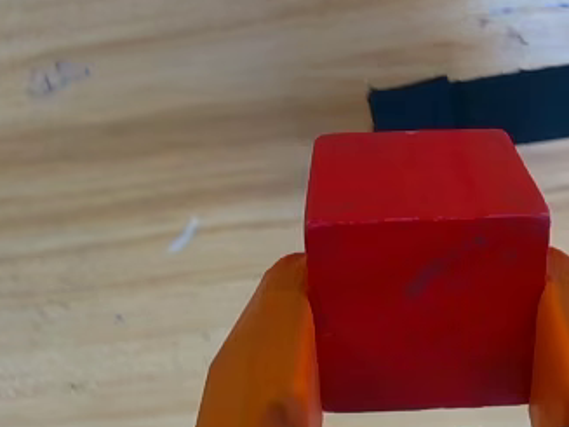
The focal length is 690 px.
Give me the width of the red cube, please. Give it in centimeters. Leave out the unit.
3.9
